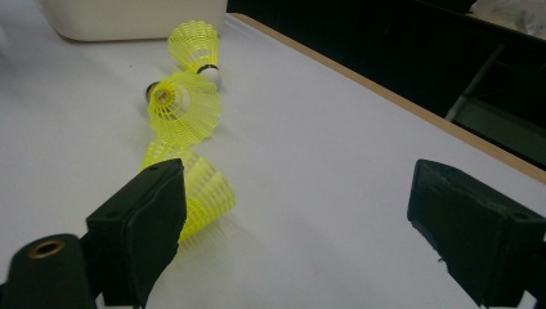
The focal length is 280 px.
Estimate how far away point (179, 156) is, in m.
0.150
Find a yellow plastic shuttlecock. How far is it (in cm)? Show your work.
Pixel: (184, 106)
Edge pixels: (148, 109), (220, 109)
Size in pixels = 220 - 148 = 72 px
Actual size ≈ 6.2 cm
Distance from the camera = focal length · actual size / size in pixels = 280 · 6.2 / 72 = 24.1 cm
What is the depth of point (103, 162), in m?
0.210
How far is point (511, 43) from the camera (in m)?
0.868
